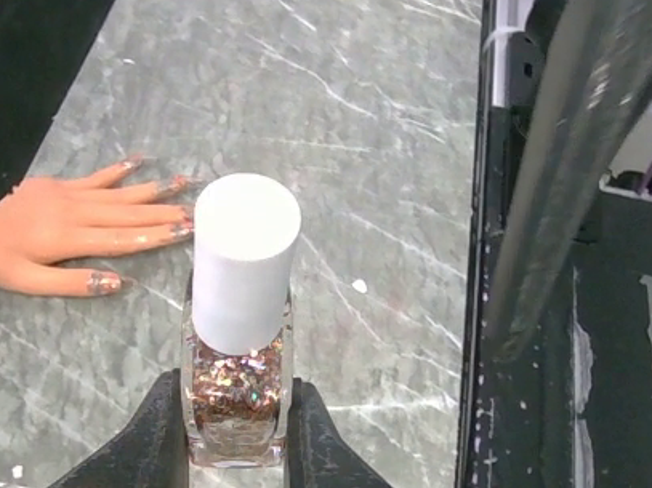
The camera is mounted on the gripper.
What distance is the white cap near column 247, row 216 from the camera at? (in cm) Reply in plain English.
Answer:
9.8 centimeters or so.
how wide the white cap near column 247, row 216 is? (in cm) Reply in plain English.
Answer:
About 1.4 centimeters across.
